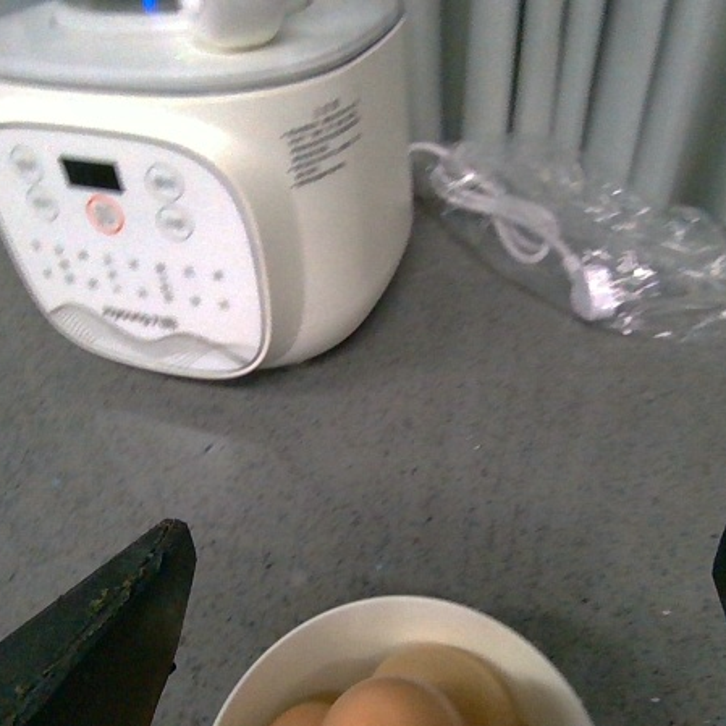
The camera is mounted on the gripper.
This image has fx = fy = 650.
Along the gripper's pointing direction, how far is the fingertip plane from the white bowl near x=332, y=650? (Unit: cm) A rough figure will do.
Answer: Around 7 centimeters to go.
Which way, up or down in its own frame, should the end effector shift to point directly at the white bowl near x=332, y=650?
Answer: The gripper should go down.
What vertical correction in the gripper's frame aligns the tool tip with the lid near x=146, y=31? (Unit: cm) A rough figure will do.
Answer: Go 7 centimeters up.
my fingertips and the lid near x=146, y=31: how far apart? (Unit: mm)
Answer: About 289 millimeters from the lid near x=146, y=31.
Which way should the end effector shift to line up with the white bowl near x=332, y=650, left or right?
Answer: Left, judging by the image.
